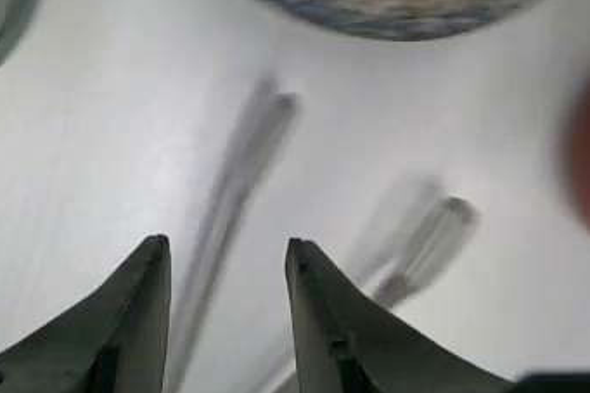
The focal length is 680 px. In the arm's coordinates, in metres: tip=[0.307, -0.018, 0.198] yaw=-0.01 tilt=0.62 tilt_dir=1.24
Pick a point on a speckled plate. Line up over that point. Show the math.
Speckled plate: pixel (322, 6)
Spot straight below the gripper: (153, 97)
Gap right in the image ~ 0.079 m
Gap up in the image ~ 0.045 m
Image right, in the arm's axes = (cos(yaw), sin(yaw)) = (cos(-0.01), sin(-0.01)) = (1.000, -0.010)
Image up, in the arm's axes = (-sin(yaw), cos(yaw)) = (0.010, 1.000)
Move = gap right * image right + gap up * image up = 0.079 * (1.000, -0.010) + 0.045 * (0.010, 1.000) = (0.079, 0.044) m
Goal = tip + move = (0.307, -0.018) + (0.079, 0.044) = (0.386, 0.026) m
Length of the move = sqrt(0.079**2 + 0.044**2) = 0.090 m
Lined up before moving (within 0.02 m)? 0.090 >= 0.02, so no
